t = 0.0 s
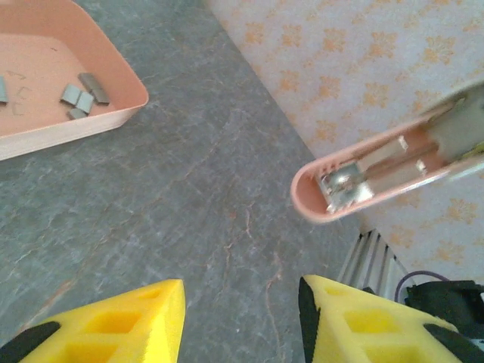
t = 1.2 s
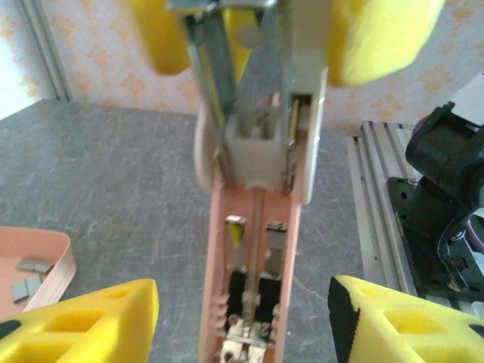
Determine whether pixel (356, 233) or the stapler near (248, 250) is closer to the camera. stapler near (248, 250)
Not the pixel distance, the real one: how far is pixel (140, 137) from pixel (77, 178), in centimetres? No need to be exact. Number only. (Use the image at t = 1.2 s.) 15
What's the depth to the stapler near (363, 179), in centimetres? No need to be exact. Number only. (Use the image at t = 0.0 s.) 11
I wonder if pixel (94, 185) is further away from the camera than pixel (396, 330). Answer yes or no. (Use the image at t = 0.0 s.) Yes.
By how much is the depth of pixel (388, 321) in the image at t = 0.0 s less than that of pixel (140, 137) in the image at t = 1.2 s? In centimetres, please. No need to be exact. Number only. 50
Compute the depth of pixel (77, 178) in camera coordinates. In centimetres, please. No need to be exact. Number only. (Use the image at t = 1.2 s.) 46
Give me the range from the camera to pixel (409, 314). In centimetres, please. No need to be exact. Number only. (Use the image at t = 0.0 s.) 7
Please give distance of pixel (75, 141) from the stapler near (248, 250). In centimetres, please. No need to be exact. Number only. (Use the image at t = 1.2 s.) 57
